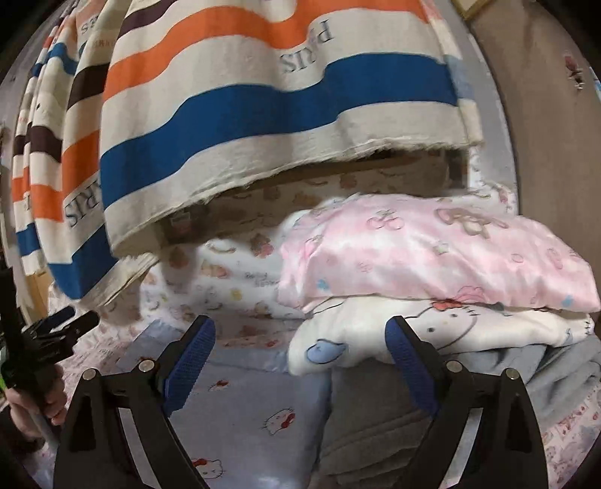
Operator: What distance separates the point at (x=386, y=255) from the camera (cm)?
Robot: about 12.3 cm
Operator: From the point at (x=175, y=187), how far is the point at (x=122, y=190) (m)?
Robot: about 0.067 m
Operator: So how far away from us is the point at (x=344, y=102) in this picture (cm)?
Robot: about 21.4 cm
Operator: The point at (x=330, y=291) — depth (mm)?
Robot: about 142 mm
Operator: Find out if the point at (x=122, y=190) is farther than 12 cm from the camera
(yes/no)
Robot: yes
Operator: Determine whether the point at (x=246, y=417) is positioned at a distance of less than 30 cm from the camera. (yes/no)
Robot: yes
